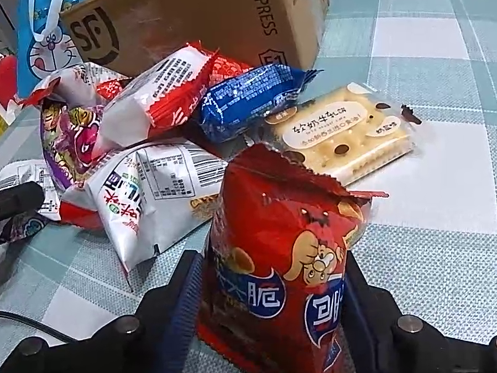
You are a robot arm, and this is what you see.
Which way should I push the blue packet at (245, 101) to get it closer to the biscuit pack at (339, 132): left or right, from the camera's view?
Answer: Right
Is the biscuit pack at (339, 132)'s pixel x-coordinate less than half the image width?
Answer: No
